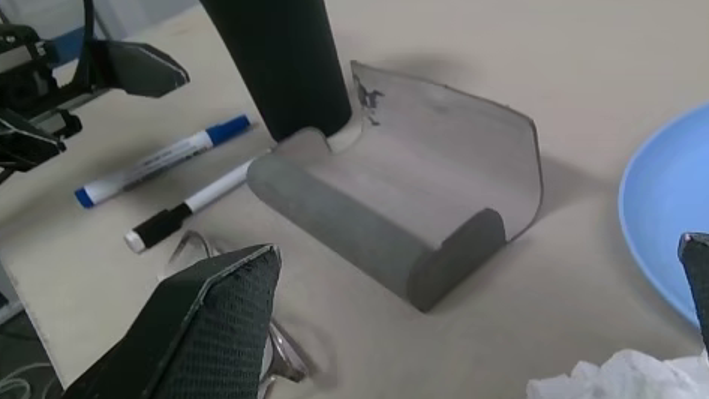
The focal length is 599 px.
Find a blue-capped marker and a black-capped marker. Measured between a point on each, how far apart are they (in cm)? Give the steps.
Blue-capped marker: pixel (164, 163), depth ≈ 42.7 cm
Black-capped marker: pixel (192, 207), depth ≈ 36.7 cm
Difference across the image ≈ 5.6 cm
Depth difference = 42.7 − 36.7 = 6.0 cm
Total distance = √(difference across the image² + depth difference²) = √(5.6² + 6.0²) = 8.2 cm
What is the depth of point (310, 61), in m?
0.38
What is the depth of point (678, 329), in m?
0.22
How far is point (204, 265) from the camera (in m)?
0.09
